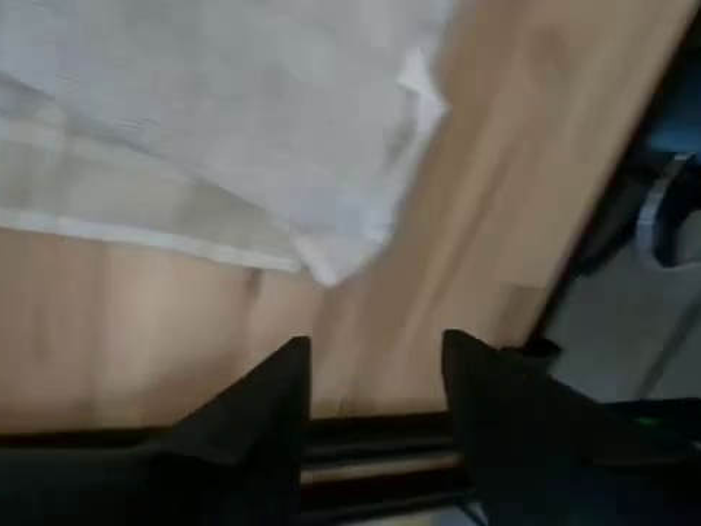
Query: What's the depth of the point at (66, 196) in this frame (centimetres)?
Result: Around 16.7 centimetres.
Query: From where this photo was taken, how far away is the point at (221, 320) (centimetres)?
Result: I'd estimate 21.8 centimetres.
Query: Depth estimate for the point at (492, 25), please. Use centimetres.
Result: 20.3 centimetres.
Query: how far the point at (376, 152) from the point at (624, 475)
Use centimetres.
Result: Around 17.5 centimetres, point to point.
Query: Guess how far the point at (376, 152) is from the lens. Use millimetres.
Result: 209 millimetres, roughly.
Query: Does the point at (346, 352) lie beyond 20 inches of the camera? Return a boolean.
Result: false
